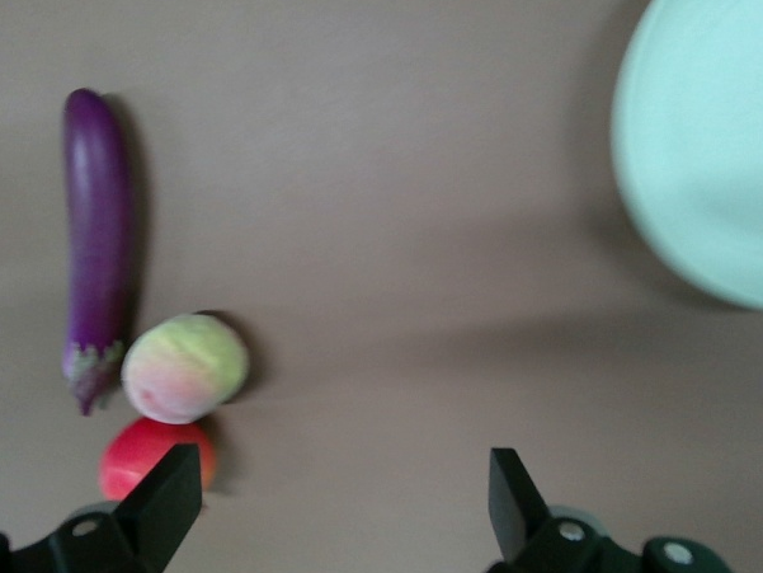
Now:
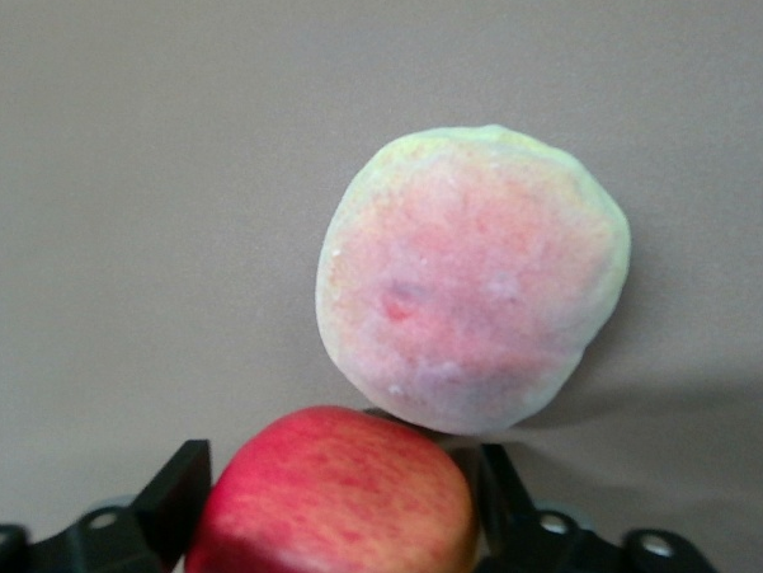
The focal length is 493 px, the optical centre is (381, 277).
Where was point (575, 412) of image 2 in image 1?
[254, 368]
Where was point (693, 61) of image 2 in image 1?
[293, 234]
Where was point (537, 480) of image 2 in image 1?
[243, 392]
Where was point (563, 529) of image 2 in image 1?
on the gripper
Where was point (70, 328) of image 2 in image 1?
[8, 323]
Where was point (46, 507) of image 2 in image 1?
[16, 410]
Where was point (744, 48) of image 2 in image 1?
[310, 232]
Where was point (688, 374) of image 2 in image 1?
[292, 355]
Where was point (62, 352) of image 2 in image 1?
[6, 335]
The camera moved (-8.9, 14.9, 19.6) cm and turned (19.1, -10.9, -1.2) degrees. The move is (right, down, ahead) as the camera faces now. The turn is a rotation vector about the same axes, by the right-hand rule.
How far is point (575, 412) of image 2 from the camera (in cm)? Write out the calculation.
Match in image 1: (254, 368)
Lens distortion: small
With the camera's turn undone = (254, 368) rotated by (-19.1, 10.9, 1.2) degrees = (338, 548)
Parallax in x = 338 - 575 = -237 px
Pixels from centre = 338 - 381 = -43 px
Depth = (focal length * move right - pixels from centre * move ahead) / parallax = (493 * (-8.9) - (-43) * 19.6) / (-237) = (-4387.7 - (-842.8)) / (-237) = -3544.9 / (-237) = 15.0 cm
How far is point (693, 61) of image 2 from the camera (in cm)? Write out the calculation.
Match in image 1: (293, 234)
Lens distortion: small
With the camera's turn undone = (293, 234) rotated by (-19.1, 10.9, 1.2) degrees = (387, 400)
Parallax in y = 400 - 61 = 339 px
Pixels from centre = 400 - 277 = 123 px
Depth = (focal length * move down - pixels from centre * move ahead) / parallax = (493 * 14.9 - 123 * 19.6) / 339 = (7345.7 - 2410.8) / 339 = 4934.9 / 339 = 14.6 cm
